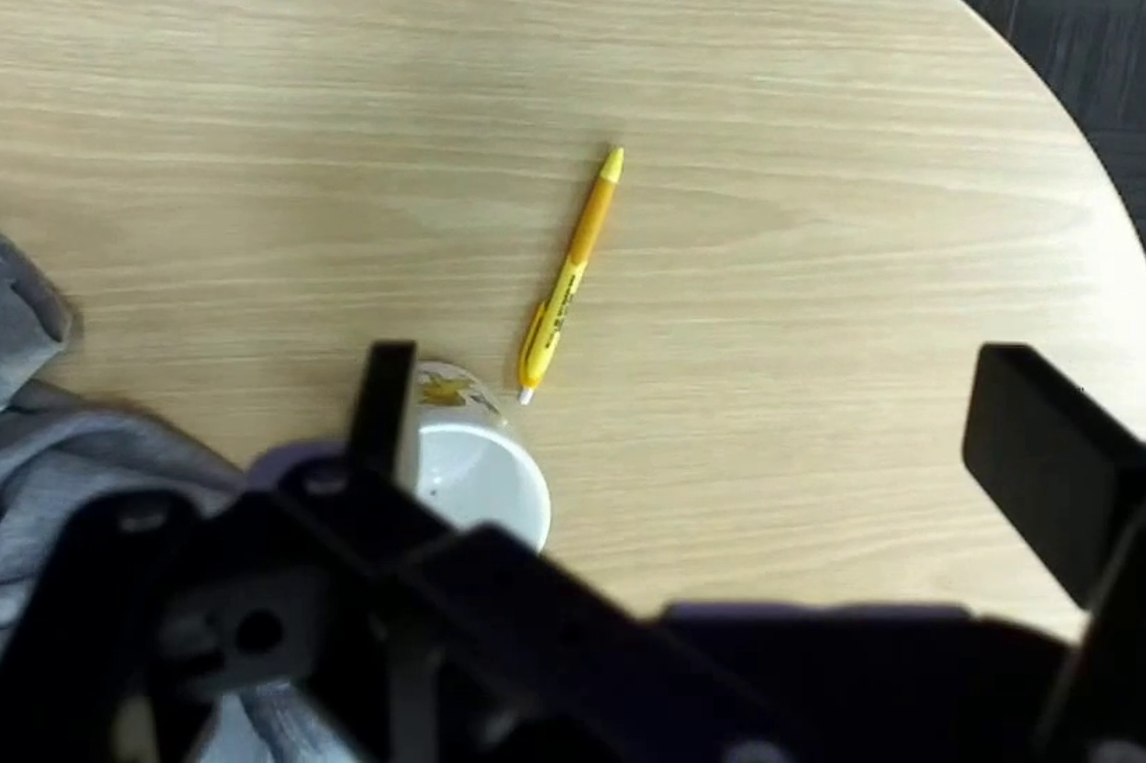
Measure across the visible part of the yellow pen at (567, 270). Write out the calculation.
Actual size ≈ 13.4 cm
Endpoints: (519, 398), (614, 148)
Size in the image = √((614 - 519)² + (398 - 148)²) = 267 px
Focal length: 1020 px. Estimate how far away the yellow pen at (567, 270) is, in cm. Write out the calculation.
Depth = focal length · actual size / size in the image = 1020 · 13.4 / 267 = 51.2 cm
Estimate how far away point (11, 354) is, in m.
0.430
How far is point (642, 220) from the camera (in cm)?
50.0
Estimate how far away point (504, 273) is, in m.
0.498
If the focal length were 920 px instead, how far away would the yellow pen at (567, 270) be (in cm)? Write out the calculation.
Depth = focal length · actual size / size in the image = 920 · 13.4 / 267 = 46.2 cm
